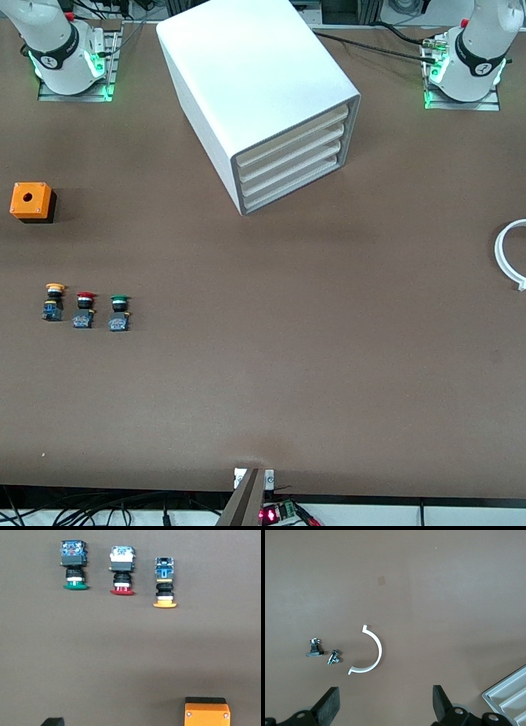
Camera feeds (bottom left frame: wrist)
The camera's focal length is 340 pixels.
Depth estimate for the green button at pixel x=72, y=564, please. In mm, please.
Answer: About 566 millimeters
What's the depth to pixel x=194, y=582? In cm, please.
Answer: About 56.7 centimeters
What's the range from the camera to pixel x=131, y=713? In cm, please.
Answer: About 62.1 centimeters
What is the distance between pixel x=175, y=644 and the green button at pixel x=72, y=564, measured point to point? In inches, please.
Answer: About 8.5 inches
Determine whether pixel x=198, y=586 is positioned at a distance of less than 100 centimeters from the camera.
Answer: Yep
